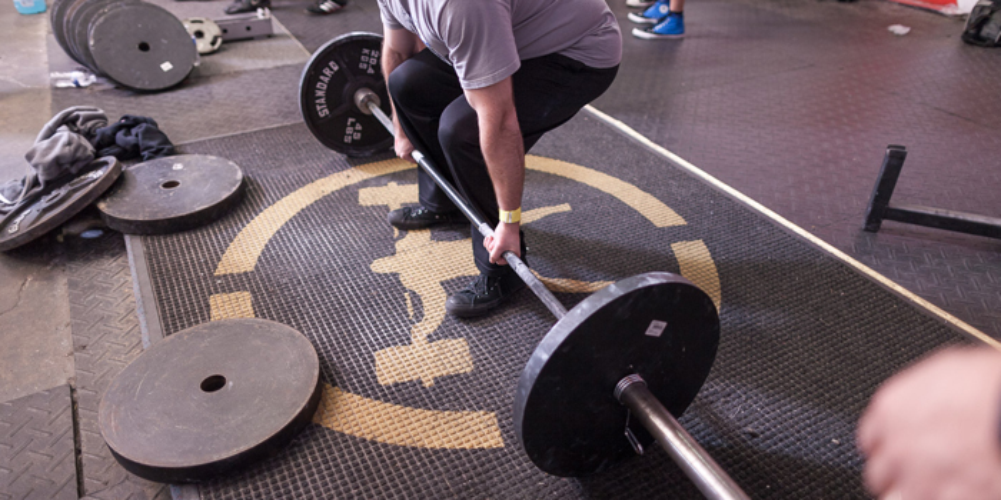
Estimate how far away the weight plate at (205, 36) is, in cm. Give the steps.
Edge pixels: (194, 17), (212, 52)
Real size ~ 29.5 cm
Size in the image = sqrt((212 - 194)**2 + (52 - 17)**2) = 39 px
Focal length ~ 590 px
Depth = focal length * real size / size in the image = 590 * 29.5 / 39 = 446.3 cm
